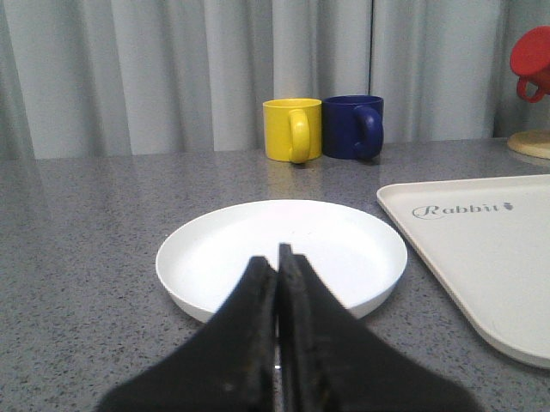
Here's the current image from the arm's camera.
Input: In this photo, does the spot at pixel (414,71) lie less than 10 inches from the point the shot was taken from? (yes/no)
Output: No
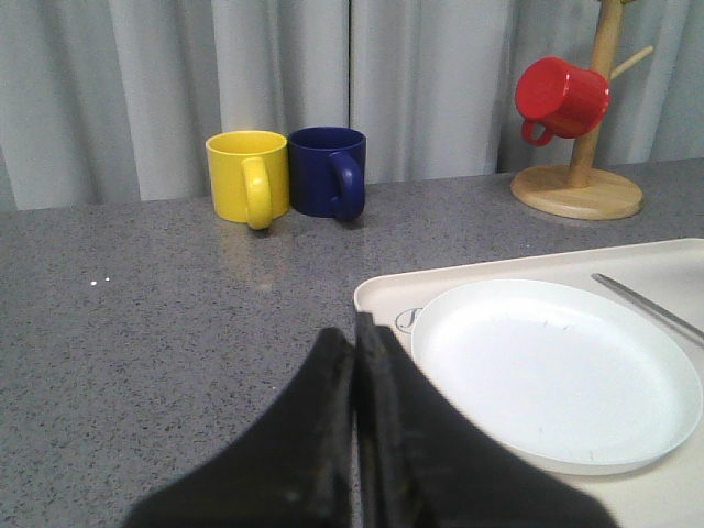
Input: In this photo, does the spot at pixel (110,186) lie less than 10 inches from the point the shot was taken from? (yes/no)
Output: No
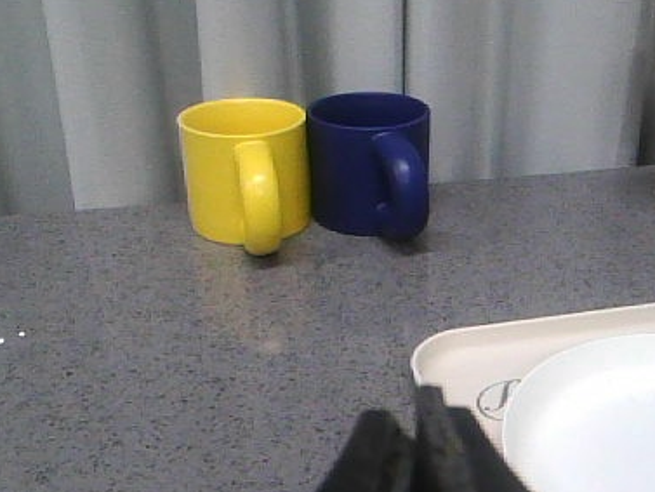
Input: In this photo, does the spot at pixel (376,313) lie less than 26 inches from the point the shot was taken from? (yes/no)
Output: Yes
